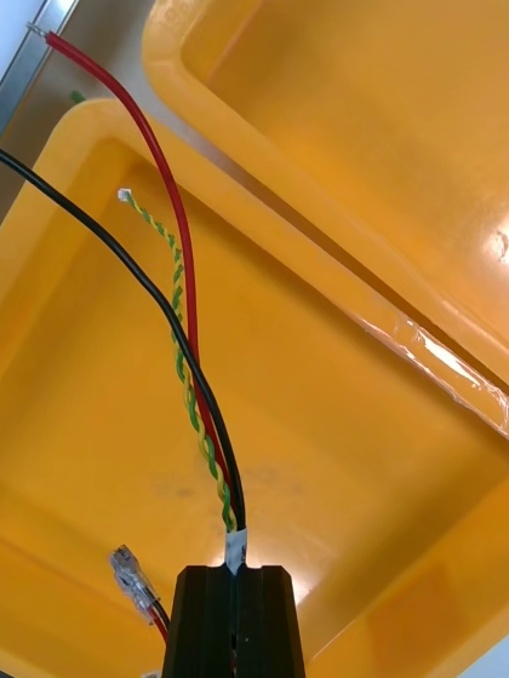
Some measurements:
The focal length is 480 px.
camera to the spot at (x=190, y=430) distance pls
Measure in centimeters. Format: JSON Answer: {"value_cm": 30.0}
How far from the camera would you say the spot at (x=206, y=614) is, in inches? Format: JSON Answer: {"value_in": 3.5}
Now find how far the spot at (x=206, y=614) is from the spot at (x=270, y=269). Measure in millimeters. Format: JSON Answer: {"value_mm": 207}
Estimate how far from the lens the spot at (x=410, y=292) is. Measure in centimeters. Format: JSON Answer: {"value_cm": 21.4}
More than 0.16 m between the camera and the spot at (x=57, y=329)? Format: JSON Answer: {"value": true}
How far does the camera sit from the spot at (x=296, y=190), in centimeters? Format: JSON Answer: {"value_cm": 20.0}
